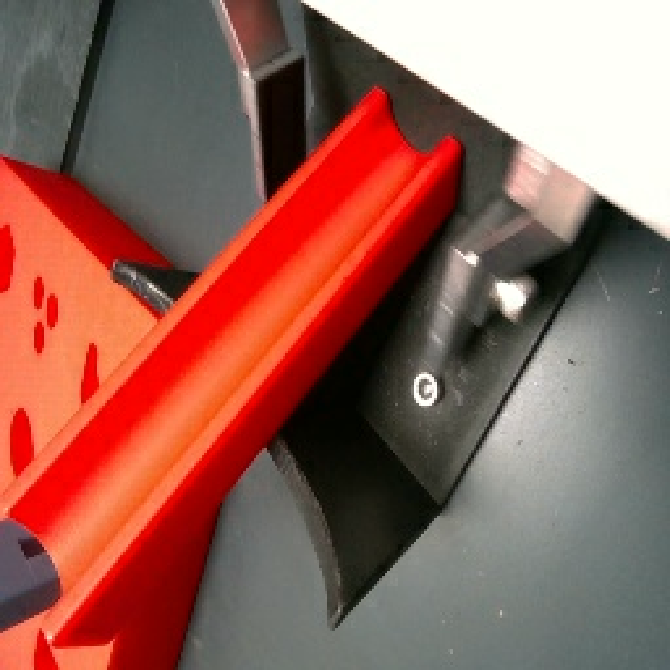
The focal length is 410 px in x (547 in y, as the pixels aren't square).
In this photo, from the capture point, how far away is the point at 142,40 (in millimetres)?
270

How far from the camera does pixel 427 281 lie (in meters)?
0.154

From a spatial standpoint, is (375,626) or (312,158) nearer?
(312,158)

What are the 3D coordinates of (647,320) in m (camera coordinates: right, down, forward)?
(0.097, -0.004, 0.123)

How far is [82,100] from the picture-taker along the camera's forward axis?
0.306 metres

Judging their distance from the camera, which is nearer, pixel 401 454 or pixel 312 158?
pixel 312 158

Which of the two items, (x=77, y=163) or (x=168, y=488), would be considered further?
(x=77, y=163)

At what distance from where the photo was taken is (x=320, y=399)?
0.526 ft

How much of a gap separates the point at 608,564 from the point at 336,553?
9.0 centimetres

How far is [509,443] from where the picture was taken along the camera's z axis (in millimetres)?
145

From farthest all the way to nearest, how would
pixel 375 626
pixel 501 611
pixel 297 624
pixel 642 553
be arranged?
pixel 297 624 → pixel 375 626 → pixel 501 611 → pixel 642 553

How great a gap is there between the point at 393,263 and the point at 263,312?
4.3cm

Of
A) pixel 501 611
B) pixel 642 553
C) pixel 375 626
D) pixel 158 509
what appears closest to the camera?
pixel 158 509

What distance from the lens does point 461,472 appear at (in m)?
0.150

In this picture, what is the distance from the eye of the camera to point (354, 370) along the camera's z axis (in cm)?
17.1

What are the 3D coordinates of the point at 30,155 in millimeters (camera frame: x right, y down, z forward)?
(-226, -104, 309)

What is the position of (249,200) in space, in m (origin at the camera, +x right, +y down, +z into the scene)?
(-0.040, -0.054, 0.215)

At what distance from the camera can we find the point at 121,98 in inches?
11.15

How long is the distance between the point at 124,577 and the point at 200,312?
56 mm

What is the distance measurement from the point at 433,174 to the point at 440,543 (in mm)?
103

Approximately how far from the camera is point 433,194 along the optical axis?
130 millimetres

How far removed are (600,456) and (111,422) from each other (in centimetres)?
14.9

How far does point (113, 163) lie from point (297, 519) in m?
0.228
